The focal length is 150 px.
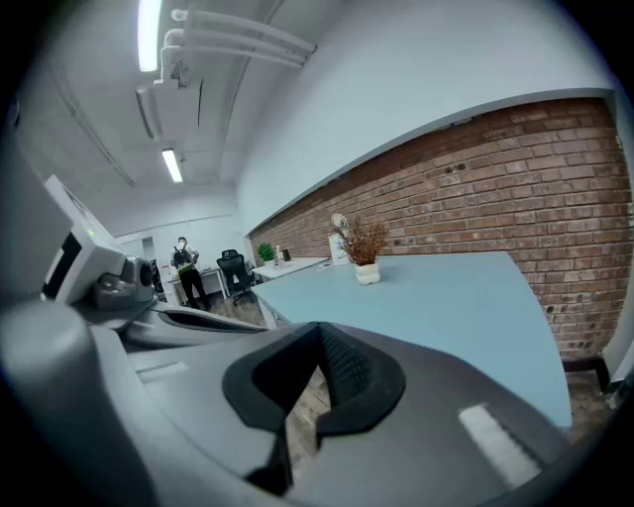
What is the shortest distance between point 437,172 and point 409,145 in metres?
0.231

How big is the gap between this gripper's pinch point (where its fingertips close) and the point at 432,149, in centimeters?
98.7

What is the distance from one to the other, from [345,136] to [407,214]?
65.5 centimetres

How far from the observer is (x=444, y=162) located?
0.572m

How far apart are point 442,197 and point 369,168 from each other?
50.1cm

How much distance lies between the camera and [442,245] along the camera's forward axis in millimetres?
683

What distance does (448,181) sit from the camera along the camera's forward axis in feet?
1.923

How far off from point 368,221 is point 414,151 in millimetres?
543

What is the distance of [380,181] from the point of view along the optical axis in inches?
34.90

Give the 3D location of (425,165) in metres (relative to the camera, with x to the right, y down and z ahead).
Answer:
(0.583, -0.466, 0.652)

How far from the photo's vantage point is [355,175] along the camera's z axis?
102.4cm

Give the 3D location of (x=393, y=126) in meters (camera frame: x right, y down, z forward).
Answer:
(0.395, -0.659, 0.605)

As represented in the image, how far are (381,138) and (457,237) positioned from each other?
0.669 metres

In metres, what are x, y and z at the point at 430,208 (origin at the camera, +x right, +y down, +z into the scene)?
(0.613, -0.234, 0.696)

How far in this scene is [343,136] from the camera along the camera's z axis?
86.0 cm

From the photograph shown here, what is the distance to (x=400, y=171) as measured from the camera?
0.770 metres

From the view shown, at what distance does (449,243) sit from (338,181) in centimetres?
90.6

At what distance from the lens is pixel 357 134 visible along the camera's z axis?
0.781 metres

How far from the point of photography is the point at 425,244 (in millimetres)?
758
